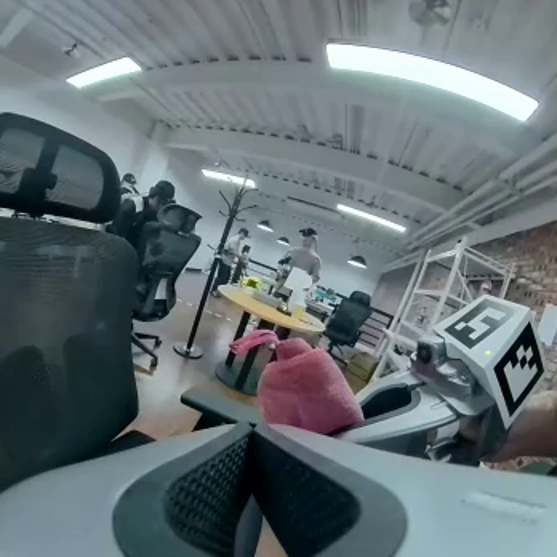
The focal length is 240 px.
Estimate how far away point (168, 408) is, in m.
1.473
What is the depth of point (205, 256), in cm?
449.5
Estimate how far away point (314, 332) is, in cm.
162.8
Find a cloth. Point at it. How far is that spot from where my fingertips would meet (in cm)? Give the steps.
Where the fingertips would meet: at (262, 425), depth: about 11.0 cm
Cloth: at (301, 388), depth: about 18.1 cm
Ahead = object depth - fingertip depth = 18.1 - 11.0 = 7.1 cm
Right of the fingertips: about 3.5 cm
Down from the fingertips: about 0.4 cm
Total distance = sqrt(ahead^2 + right^2 + down^2) = sqrt(7.1^2 + 3.5^2 + 0.4^2) = 7.9 cm
